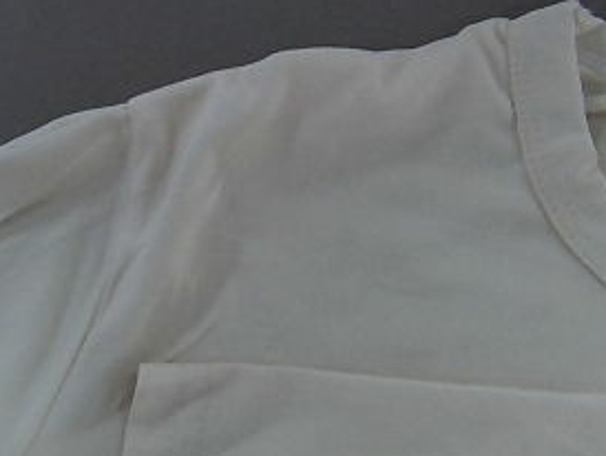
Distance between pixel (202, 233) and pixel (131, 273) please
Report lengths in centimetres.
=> approx. 2.3 centimeters
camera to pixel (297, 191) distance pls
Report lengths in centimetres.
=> approx. 29.6 centimeters
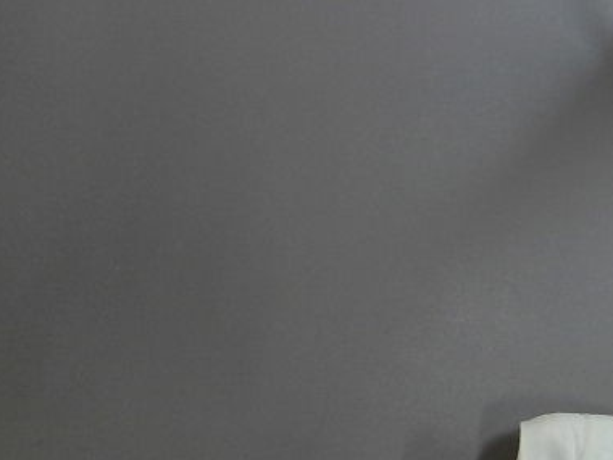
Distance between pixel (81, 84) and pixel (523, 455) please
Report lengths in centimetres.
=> approx. 22.4 centimeters
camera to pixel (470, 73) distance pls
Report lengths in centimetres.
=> approx. 36.4 centimeters
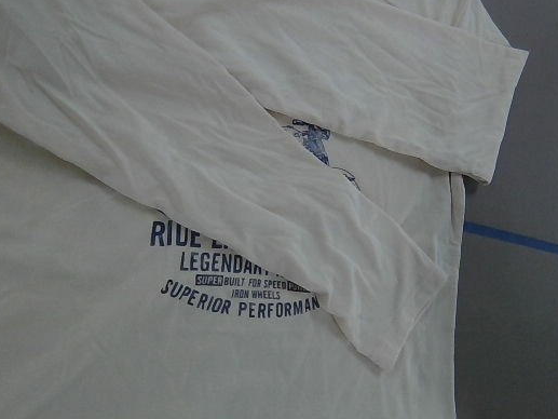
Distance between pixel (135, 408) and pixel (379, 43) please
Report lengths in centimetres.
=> approx. 33.7 centimeters
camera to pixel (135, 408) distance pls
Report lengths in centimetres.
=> approx. 31.1 centimeters
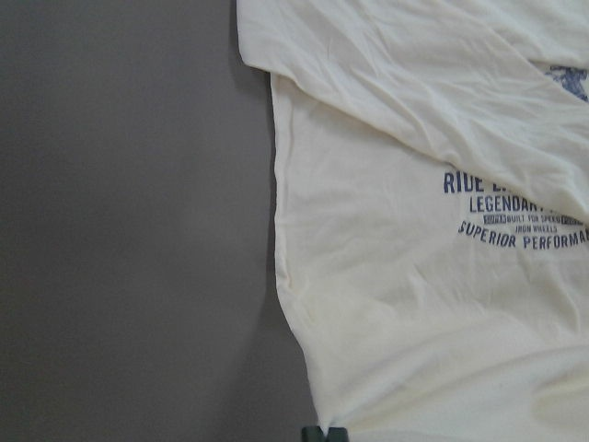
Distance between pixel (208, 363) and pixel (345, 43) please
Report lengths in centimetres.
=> approx. 26.3 centimeters
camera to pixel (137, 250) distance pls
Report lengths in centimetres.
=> approx. 29.9 centimeters
